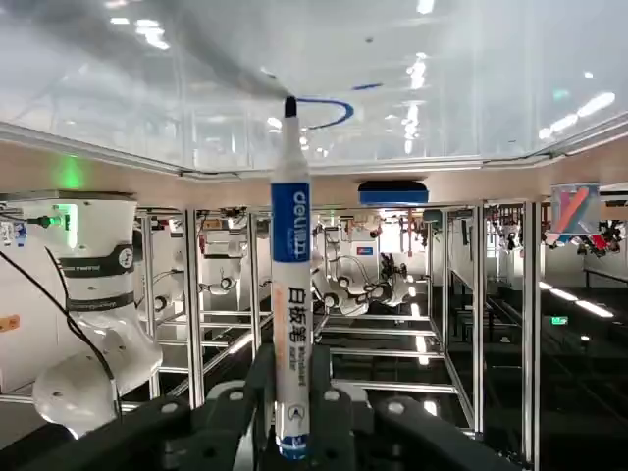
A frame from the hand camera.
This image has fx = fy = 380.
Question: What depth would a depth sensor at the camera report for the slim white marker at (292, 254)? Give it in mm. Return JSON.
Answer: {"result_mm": 128}

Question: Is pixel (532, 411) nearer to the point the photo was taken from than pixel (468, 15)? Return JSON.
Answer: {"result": false}

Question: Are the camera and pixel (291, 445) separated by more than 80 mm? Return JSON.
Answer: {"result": true}

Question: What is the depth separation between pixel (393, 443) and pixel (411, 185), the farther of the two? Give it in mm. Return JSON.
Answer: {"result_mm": 510}

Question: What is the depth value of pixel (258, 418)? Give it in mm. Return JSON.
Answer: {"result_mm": 115}

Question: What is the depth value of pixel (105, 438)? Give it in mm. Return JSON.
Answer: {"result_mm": 90}

